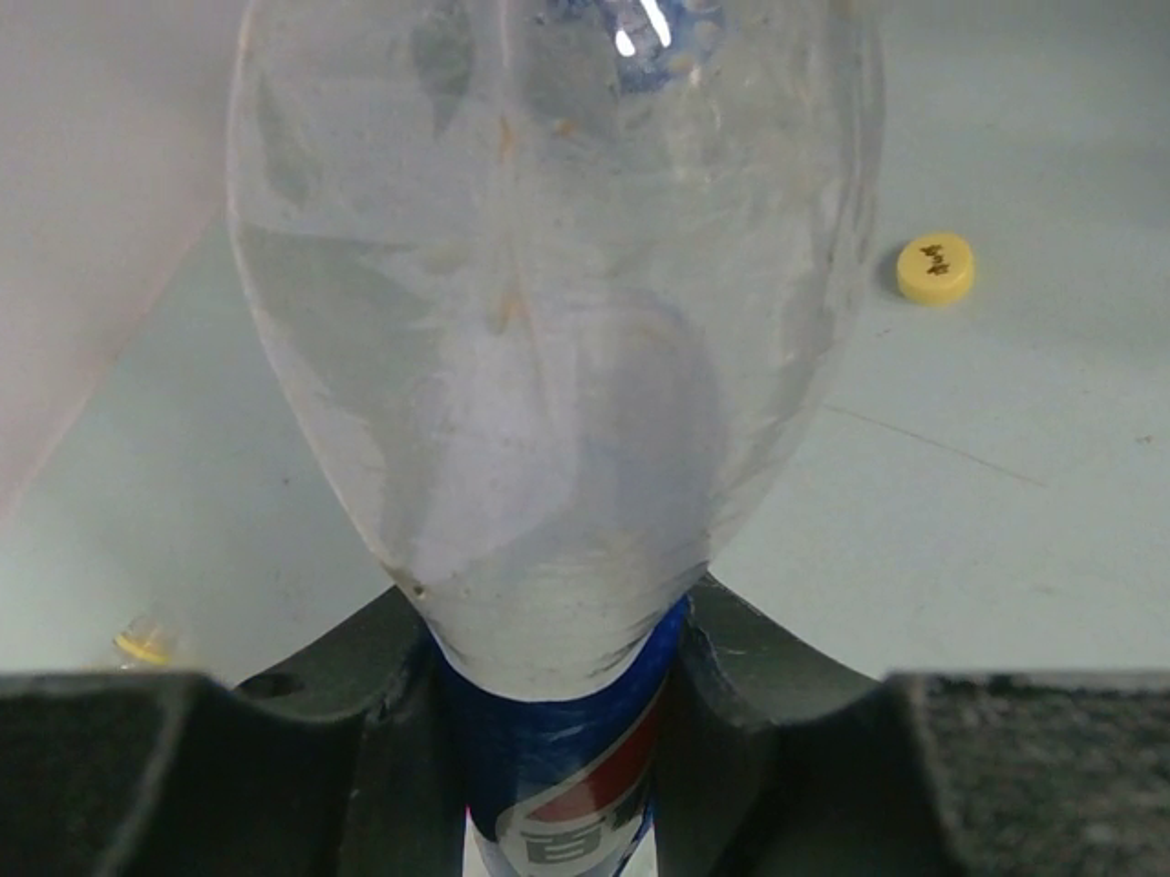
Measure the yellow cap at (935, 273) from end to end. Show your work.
Real size ≈ 3.1 cm
Edges: (935, 234), (935, 306)
Apparent size = 306 − 234 = 72 px
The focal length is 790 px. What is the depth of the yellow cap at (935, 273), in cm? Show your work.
Distance = focal length × real size ÷ apparent size = 790 × 3.1 ÷ 72 = 34.0 cm
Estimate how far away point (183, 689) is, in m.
0.040
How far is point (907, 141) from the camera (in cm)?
37.0
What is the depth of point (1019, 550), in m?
0.282
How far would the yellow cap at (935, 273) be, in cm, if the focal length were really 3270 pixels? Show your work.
Distance = focal length × real size ÷ apparent size = 3270 × 3.1 ÷ 72 = 140.8 cm
